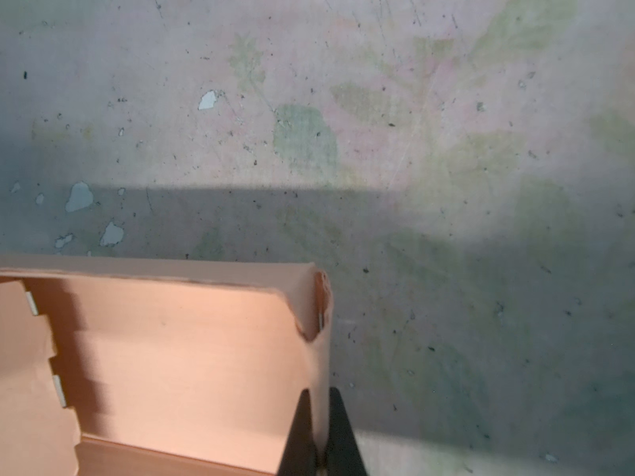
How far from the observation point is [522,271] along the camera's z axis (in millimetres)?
120

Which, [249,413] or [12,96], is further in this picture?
[12,96]

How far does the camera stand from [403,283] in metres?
0.128

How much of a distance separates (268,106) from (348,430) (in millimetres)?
148

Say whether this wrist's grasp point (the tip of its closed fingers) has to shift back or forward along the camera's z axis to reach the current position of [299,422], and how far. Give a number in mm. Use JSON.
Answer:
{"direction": "back", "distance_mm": 18}

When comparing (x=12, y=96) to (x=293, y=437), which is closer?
(x=293, y=437)

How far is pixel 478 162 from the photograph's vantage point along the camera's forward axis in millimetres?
129

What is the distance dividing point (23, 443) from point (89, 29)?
0.753ft

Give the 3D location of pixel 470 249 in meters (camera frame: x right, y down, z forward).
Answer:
(0.071, 0.005, 0.125)

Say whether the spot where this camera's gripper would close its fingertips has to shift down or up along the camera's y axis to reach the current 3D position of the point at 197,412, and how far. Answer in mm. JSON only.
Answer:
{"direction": "down", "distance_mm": 24}

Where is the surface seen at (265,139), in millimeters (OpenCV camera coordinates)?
(-29, -51, 151)

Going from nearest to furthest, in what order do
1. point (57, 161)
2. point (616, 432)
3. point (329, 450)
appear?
point (329, 450) < point (616, 432) < point (57, 161)

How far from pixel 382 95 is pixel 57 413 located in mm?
225

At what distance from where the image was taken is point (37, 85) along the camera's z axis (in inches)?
7.46

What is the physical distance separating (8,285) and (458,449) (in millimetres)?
211

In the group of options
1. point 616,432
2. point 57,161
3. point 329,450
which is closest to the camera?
point 329,450

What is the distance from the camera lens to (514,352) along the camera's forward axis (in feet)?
0.380

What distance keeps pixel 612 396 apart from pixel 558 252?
58mm

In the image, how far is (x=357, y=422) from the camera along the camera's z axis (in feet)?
0.405

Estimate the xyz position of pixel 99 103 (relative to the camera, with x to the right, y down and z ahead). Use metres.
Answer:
(-0.141, -0.081, 0.177)

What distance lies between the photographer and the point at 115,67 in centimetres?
17.8

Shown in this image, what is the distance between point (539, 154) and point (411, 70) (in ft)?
0.234

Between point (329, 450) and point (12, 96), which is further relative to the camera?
point (12, 96)

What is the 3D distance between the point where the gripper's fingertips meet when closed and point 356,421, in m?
0.046

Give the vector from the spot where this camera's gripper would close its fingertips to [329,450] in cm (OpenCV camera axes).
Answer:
(0.4, -0.4, -2.7)

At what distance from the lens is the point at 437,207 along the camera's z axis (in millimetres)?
130

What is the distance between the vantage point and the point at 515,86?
131 millimetres
